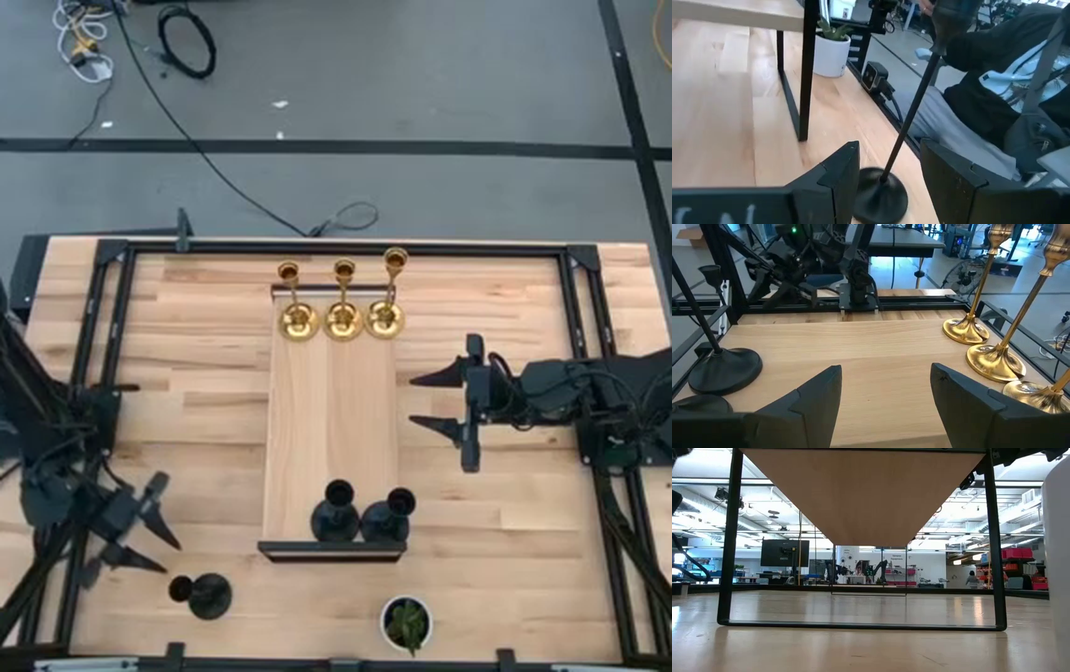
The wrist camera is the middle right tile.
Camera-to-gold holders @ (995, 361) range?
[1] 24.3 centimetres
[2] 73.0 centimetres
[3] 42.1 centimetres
1
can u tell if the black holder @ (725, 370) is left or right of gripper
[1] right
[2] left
2
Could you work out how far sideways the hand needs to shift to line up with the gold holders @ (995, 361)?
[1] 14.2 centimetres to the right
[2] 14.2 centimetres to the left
1
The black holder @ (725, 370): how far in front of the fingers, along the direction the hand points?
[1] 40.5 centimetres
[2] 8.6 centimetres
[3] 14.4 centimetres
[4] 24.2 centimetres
2
